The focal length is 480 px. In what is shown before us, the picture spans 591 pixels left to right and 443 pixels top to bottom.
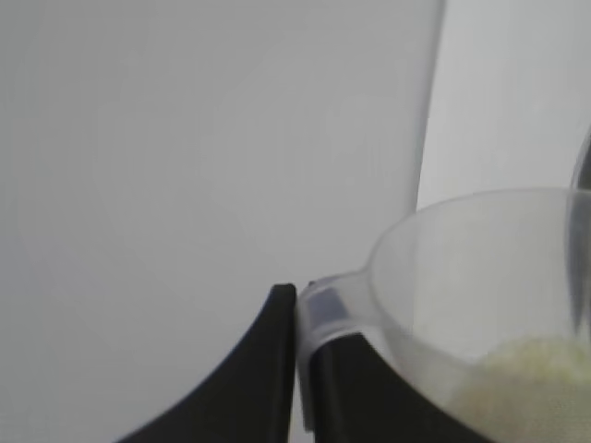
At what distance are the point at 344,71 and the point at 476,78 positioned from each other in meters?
0.138

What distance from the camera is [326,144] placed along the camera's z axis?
0.494 metres

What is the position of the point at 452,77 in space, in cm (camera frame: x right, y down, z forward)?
(15.7, -13.7, 49.8)

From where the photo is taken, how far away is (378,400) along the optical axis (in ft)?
0.237

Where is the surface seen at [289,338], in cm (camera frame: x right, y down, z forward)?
(-0.2, 2.6, 9.5)

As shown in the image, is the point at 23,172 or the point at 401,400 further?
the point at 23,172

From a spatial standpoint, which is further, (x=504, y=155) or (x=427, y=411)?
(x=504, y=155)

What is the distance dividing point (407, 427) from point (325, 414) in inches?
0.57

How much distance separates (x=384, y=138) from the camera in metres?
0.520

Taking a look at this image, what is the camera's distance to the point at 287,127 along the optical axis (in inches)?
19.26

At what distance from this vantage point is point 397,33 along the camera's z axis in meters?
0.563

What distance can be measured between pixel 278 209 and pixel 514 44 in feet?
0.855

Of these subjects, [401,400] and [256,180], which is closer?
[401,400]

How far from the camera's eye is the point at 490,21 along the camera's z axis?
0.468 metres

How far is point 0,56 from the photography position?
17.69 inches

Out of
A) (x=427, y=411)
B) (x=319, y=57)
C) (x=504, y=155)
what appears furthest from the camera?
(x=319, y=57)

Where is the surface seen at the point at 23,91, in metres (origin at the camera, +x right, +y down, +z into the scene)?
(-0.259, -0.109, 0.448)

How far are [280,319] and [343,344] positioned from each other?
16 millimetres

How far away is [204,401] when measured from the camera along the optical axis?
2.80 inches

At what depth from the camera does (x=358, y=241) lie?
1.573 feet

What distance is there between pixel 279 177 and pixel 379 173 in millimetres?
108

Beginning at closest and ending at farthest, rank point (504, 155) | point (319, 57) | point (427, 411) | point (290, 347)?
point (427, 411) → point (290, 347) → point (504, 155) → point (319, 57)
